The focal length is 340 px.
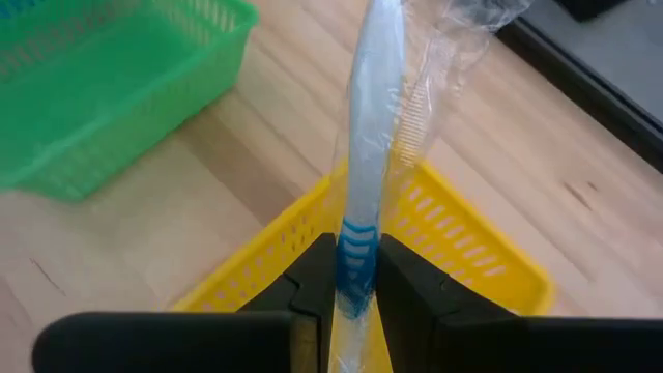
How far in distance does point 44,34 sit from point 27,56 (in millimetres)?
16

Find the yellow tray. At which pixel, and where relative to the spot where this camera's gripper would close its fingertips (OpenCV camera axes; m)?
[467, 249], offset (0.062, 0.013, 0.066)

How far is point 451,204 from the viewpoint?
0.17 metres

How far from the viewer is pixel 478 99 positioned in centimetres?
27.2

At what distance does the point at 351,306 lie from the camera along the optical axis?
9.9 cm

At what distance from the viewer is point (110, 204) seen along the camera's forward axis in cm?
18.8

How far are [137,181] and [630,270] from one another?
0.33 m

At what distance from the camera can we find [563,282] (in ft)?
0.72

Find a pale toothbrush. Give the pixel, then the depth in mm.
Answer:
(369, 123), 86 mm

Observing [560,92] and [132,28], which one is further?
[560,92]

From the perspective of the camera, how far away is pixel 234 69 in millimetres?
210

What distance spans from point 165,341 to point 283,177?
0.596 feet

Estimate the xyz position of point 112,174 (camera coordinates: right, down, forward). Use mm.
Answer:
(-122, -8, 188)

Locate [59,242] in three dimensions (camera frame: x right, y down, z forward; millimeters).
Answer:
(-142, 28, 176)

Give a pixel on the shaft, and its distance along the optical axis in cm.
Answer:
[356, 240], 9.3 cm

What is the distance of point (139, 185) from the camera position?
19.5cm

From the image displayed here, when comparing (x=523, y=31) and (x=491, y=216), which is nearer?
(x=491, y=216)

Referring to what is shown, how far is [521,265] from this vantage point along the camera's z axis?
15.9 centimetres

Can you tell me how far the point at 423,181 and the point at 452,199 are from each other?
17 mm

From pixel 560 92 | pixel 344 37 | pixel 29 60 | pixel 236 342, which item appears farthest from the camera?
pixel 560 92
